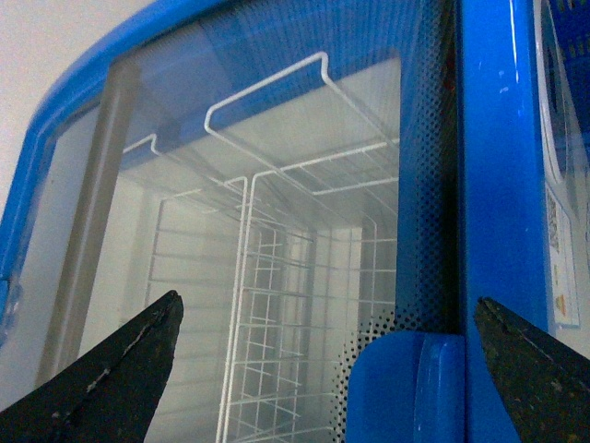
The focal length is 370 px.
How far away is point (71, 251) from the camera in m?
0.285

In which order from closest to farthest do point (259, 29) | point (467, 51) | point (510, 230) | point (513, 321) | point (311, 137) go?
point (513, 321), point (510, 230), point (467, 51), point (259, 29), point (311, 137)

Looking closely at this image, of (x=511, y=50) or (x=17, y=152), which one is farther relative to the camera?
(x=17, y=152)

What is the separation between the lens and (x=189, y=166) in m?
0.459

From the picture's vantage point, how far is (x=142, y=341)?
3.09 inches

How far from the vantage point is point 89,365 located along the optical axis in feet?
0.229

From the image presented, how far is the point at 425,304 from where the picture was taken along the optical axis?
0.142m

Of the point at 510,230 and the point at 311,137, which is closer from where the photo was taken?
the point at 510,230

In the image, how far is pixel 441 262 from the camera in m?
0.142

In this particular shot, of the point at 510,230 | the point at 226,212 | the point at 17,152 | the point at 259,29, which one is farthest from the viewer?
the point at 226,212

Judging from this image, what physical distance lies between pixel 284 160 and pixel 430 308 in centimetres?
28.1

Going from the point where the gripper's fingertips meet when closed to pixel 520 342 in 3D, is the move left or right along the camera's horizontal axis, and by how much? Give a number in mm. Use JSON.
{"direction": "right", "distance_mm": 42}

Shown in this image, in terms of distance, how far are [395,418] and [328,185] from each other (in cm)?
32.3

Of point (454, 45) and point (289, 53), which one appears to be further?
point (289, 53)

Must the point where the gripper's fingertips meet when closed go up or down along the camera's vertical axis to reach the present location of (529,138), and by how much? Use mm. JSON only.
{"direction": "up", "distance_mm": 53}

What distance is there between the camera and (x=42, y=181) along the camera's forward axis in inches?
17.90

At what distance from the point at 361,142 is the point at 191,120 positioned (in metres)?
0.165

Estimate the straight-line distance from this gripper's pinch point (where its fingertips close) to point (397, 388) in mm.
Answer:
49

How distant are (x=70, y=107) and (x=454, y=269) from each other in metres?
0.441

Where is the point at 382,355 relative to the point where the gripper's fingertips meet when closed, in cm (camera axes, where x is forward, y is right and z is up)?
(3.1, 2.3, -2.5)

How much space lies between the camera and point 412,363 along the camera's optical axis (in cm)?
12.6

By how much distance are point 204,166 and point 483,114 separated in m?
0.361

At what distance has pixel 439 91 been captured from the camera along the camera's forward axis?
163 millimetres

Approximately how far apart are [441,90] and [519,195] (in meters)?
0.062

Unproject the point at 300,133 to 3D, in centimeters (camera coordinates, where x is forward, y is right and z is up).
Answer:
(33.7, 0.5, 8.5)

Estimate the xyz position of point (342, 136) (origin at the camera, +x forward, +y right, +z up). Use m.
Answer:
(0.324, 0.042, 0.080)

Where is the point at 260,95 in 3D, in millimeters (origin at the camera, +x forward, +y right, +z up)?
(298, -28, 107)
